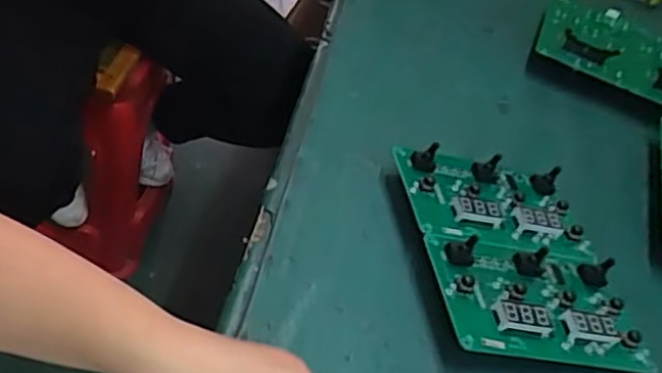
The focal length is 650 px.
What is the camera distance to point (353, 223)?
56.8cm

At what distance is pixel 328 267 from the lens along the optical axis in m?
0.521

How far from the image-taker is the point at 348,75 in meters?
0.702

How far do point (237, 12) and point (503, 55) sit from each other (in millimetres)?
418

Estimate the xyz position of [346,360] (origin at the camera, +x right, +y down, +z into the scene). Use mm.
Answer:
(8, 121, 468)

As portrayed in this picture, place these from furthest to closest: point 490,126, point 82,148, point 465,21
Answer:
point 82,148
point 465,21
point 490,126

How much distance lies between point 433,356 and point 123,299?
0.827 ft

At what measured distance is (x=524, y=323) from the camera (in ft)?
1.672

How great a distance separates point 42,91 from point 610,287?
2.627 ft

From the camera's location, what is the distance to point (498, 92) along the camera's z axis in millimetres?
762

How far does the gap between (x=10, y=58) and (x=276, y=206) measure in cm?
63.0

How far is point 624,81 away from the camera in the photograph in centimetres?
80.3

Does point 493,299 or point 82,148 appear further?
point 82,148

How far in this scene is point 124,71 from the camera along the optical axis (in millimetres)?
957

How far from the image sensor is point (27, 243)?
13.17 inches

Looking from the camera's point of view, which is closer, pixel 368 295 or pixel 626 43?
pixel 368 295

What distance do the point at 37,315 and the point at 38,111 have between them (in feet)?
2.482

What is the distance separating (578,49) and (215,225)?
0.915 m

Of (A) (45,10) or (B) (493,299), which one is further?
(A) (45,10)

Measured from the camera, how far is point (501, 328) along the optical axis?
503 mm

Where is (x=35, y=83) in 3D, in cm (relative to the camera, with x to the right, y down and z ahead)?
(-46.3, -16.4, 95.5)

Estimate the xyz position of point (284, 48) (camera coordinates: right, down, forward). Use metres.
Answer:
(-0.078, -0.215, 1.031)

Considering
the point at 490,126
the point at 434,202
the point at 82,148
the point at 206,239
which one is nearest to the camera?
the point at 434,202
